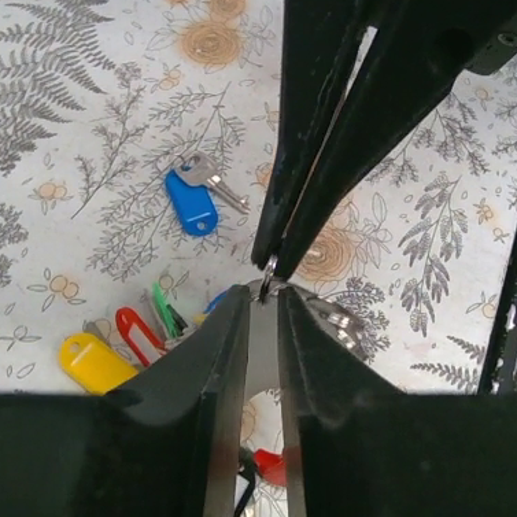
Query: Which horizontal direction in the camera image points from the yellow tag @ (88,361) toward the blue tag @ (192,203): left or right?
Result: right
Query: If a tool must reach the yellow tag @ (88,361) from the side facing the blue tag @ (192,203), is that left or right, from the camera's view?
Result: right
